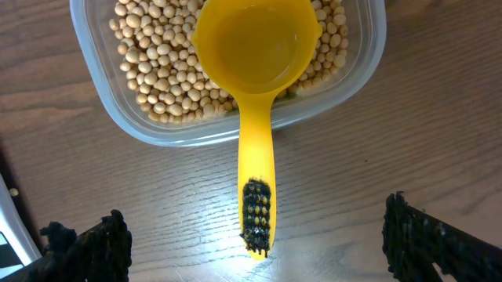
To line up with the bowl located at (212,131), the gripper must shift left.
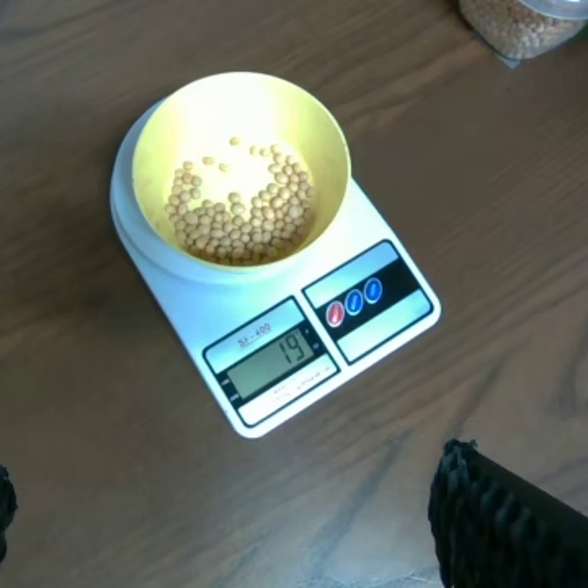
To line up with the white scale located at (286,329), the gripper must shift right.
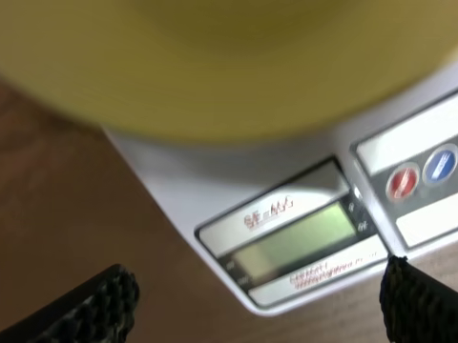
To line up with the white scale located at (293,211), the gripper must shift right.
